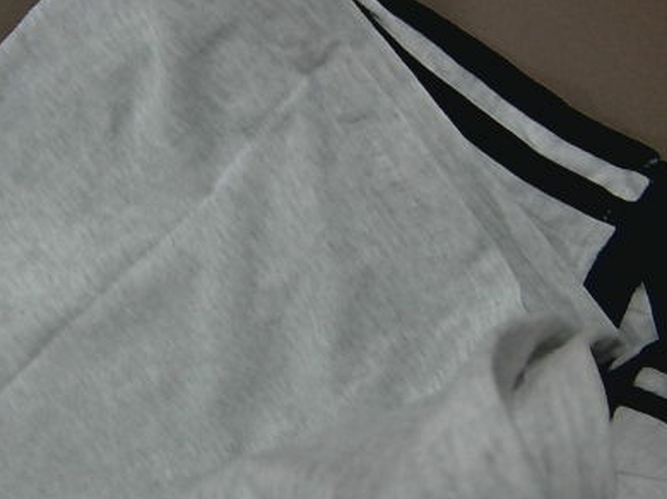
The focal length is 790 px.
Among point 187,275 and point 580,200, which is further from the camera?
point 187,275

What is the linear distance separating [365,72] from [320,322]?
95 mm

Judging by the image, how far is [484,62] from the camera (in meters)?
0.28

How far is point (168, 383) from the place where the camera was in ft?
1.05

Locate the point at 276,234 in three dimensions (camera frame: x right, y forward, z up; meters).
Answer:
(-0.022, 0.297, 0.006)

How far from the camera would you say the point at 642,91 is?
0.28m

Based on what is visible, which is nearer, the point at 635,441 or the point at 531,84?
the point at 531,84

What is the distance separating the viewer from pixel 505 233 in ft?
0.96

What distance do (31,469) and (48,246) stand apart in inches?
3.94

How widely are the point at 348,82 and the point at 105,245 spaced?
0.12 meters

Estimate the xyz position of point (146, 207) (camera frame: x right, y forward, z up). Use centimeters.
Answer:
(-7.3, 30.3, 1.6)

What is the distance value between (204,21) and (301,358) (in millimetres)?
133

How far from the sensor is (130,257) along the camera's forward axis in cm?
30.8

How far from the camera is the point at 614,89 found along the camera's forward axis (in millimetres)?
279

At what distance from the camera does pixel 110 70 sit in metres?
0.29

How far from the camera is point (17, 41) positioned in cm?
29.2

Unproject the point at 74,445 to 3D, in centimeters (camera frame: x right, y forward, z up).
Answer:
(-10.9, 33.1, -8.2)

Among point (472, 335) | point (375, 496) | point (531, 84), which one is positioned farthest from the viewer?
point (472, 335)

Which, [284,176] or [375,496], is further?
[284,176]

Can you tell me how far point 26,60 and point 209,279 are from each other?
0.11m

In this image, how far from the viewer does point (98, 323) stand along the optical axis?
317 mm

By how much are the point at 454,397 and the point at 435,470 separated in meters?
0.02

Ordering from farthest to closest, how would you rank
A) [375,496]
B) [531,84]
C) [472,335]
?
1. [472,335]
2. [531,84]
3. [375,496]
